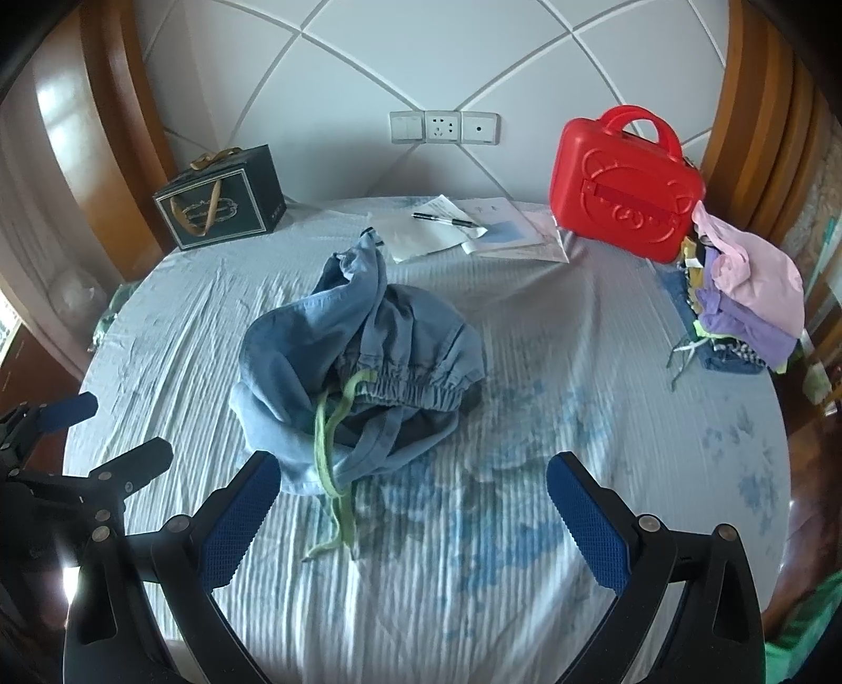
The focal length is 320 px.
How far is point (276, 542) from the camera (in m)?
0.284
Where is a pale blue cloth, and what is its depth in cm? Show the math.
Location: (305, 348)
Edge pixels: (290, 304), (417, 455)
Apparent size = √((417 − 290)² + (455 − 304)²) = 197 px
Actual size ≈ 20.0 cm
Depth = focal length × actual size ÷ apparent size = 320 × 20.0 ÷ 197 = 32.5 cm
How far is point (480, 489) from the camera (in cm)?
31.4
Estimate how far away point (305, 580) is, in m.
0.261
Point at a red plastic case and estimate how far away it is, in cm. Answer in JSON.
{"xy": [627, 191], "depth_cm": 38.6}
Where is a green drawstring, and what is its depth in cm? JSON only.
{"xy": [346, 523], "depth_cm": 29.4}
